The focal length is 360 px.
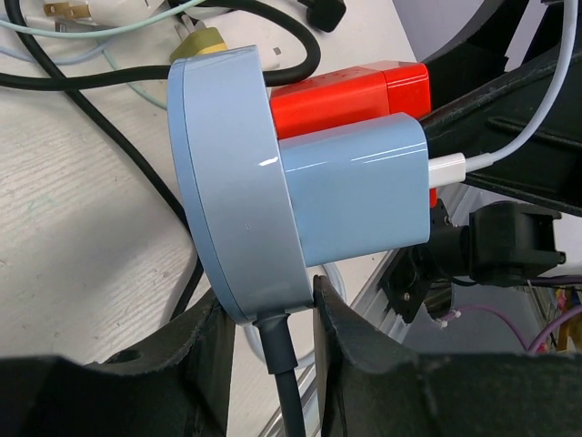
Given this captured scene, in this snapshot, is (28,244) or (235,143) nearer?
(235,143)

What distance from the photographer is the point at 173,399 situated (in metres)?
0.065

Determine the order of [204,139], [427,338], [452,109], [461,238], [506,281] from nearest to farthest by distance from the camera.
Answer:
[204,139] → [452,109] → [506,281] → [461,238] → [427,338]

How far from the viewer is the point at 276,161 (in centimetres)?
9.3

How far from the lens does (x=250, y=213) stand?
9.4 cm

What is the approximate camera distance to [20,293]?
190 millimetres

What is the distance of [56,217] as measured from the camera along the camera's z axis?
207mm

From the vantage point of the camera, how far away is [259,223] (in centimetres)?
9.5

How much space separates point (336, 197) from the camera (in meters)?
0.104

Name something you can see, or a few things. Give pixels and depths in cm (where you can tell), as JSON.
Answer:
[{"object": "white cable", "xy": [450, 167]}, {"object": "pale blue charger", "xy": [355, 201], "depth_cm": 10.5}]

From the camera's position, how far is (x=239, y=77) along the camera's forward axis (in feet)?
0.321

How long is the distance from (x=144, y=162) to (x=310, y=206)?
17.5 cm

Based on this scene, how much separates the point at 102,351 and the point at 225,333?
0.144 metres

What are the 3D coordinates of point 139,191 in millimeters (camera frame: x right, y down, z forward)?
(-108, -20, 242)

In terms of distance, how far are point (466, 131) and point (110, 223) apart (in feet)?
0.687

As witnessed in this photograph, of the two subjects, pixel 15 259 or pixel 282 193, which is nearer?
pixel 282 193

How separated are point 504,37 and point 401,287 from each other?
0.294m

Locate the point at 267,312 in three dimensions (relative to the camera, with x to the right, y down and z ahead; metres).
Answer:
(-0.009, 0.029, 0.114)
